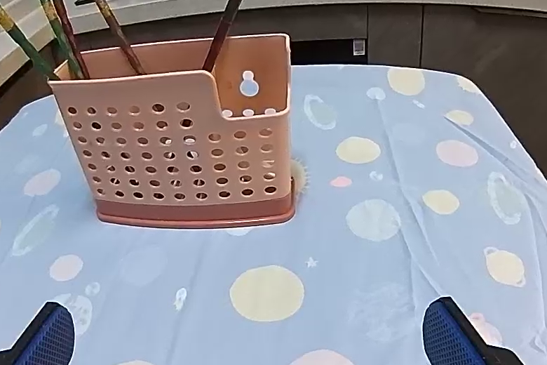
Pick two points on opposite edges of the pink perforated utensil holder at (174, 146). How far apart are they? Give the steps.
True size ≈ 15.9 cm
Edge pixels: (168, 41), (178, 226)
Apparent size = √((178 − 168)² + (226 − 41)²) = 185 px
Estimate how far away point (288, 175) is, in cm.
35.5
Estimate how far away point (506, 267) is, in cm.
30.3
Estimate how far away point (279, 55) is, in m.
0.329
